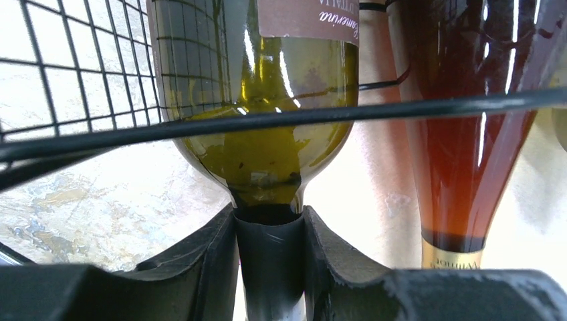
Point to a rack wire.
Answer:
(374, 111)

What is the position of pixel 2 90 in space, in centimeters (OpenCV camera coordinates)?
(-15.0, -3.8, 15.1)

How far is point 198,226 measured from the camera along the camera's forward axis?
0.180 meters

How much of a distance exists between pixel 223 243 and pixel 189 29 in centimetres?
6.9

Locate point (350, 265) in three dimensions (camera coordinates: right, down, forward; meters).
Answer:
(0.016, 0.026, 0.073)

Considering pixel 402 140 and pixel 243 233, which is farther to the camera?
pixel 402 140

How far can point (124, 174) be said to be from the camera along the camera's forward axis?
16.8cm

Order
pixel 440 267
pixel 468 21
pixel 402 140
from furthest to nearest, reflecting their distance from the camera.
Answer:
pixel 402 140
pixel 440 267
pixel 468 21

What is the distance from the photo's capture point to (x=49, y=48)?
147 mm

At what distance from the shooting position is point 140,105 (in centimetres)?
15.9

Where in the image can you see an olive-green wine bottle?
[267, 134]

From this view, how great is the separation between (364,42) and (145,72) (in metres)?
0.122

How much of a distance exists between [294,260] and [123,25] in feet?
0.473

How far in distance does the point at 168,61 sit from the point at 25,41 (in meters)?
0.115

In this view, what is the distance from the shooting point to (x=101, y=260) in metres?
0.179

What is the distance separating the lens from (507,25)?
0.101m

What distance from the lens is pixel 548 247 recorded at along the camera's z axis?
0.211 m

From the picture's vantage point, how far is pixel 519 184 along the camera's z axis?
19.6cm

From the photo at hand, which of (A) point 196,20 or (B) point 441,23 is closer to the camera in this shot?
(A) point 196,20
